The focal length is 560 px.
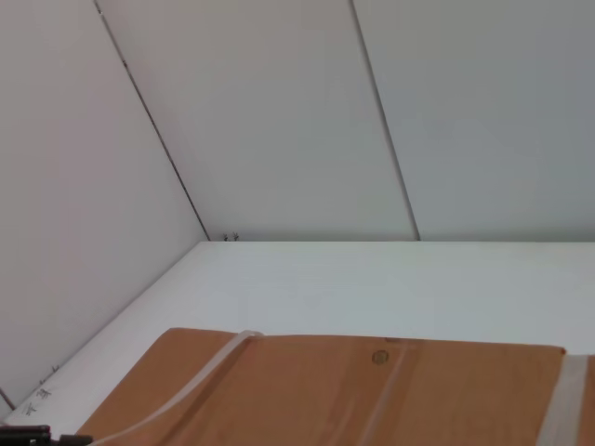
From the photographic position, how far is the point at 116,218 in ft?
3.007

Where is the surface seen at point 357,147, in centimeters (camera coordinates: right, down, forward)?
(7.1, -10.2, 74.5)

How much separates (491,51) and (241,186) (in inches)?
17.99

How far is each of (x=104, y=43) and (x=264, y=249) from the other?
40.6 cm

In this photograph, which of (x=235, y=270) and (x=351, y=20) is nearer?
(x=351, y=20)

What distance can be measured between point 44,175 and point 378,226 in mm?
485

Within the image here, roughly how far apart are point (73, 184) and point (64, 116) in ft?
0.329

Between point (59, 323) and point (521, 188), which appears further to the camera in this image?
point (59, 323)

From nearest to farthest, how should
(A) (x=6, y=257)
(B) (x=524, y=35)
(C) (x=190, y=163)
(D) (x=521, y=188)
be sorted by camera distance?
(B) (x=524, y=35) < (D) (x=521, y=188) < (A) (x=6, y=257) < (C) (x=190, y=163)

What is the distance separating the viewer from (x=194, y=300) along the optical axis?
33.18 inches

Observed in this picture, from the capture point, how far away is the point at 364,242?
0.815 metres

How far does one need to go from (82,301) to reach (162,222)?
0.193 metres

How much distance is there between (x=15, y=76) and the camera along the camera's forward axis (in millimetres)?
773

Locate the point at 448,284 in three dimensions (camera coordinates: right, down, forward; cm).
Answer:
(16.7, 7.0, 65.0)

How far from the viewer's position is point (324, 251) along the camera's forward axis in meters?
0.830

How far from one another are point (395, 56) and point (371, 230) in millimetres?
264

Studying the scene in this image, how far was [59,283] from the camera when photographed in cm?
84.4

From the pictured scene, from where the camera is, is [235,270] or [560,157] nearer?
[560,157]

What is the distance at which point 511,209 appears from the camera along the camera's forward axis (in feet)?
2.238

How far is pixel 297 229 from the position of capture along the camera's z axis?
902mm

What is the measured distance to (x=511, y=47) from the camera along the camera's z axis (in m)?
0.577

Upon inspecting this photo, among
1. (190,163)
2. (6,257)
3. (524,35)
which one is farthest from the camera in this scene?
(190,163)

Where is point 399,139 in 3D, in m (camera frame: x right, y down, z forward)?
(0.120, -0.106, 0.708)
